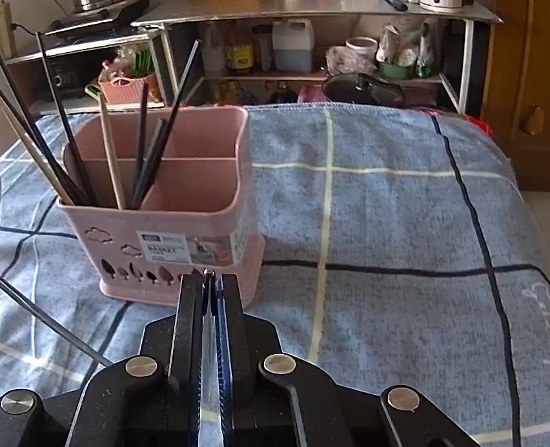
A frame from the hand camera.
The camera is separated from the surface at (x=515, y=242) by 355 mm.
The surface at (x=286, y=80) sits 1582 mm from the camera.
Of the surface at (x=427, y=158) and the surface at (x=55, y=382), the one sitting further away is the surface at (x=427, y=158).
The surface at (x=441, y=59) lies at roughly 1425 mm from the camera.
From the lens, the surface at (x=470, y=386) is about 259 mm away.
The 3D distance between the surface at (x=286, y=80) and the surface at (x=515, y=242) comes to 1385 mm.
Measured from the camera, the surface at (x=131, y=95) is 1332 mm away.
